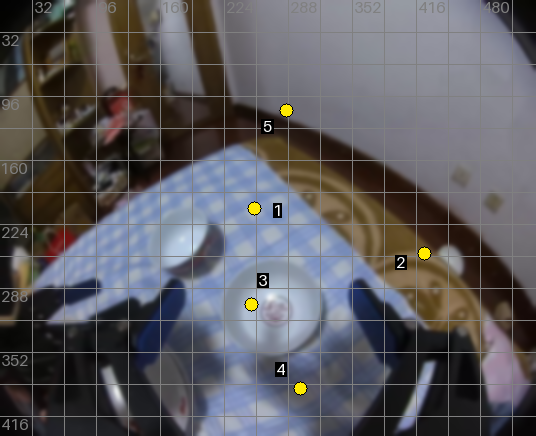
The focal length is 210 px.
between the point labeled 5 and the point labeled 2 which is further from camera the point labeled 5
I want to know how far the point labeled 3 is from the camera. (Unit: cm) 25.6 centimeters
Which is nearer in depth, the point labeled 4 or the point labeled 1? the point labeled 4
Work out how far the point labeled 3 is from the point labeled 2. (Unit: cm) 29.6 centimeters
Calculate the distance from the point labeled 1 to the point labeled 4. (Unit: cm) 29.4 centimeters
